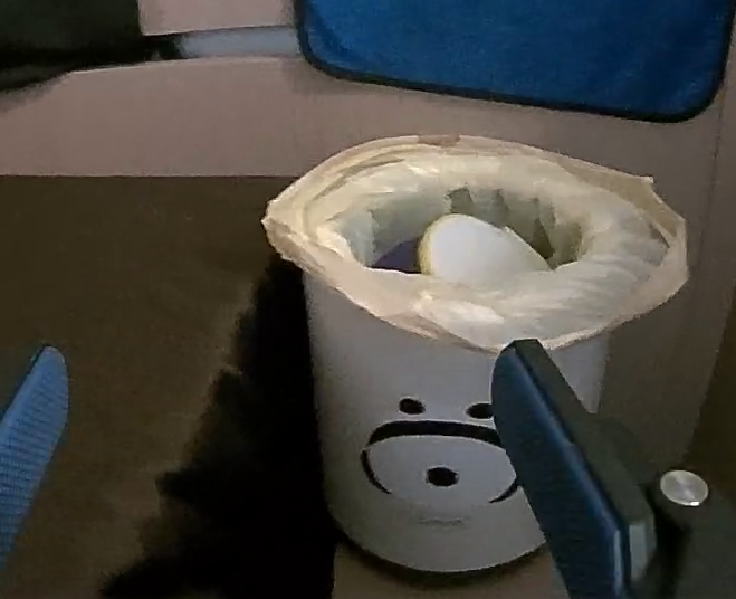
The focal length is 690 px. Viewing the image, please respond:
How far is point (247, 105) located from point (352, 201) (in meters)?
0.158

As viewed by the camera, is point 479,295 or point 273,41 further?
point 273,41

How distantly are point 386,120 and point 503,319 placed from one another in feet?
0.851

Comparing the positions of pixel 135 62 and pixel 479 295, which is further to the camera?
pixel 135 62

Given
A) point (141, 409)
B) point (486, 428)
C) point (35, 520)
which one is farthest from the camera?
point (486, 428)

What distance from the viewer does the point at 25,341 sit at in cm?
42.3

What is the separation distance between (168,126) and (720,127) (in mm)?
510

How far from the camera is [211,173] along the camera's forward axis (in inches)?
25.03

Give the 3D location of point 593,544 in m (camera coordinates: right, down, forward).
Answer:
(0.029, 0.032, 0.082)

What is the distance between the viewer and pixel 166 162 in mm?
639

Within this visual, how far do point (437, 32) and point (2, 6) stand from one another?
410 mm

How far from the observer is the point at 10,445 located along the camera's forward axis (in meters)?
0.091

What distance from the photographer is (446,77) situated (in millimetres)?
541

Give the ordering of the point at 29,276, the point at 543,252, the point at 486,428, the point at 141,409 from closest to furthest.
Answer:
1. the point at 141,409
2. the point at 486,428
3. the point at 29,276
4. the point at 543,252

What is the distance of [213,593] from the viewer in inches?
13.78

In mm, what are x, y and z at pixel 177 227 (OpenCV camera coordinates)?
(-158, -58, 553)

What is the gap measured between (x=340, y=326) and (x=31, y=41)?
0.414m

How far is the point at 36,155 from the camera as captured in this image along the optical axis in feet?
2.164

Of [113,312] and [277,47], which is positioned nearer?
[113,312]

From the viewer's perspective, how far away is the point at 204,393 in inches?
15.31

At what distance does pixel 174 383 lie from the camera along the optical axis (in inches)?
15.44

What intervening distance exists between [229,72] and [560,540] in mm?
558

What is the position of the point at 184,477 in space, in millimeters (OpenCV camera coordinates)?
(-93, 96, 345)
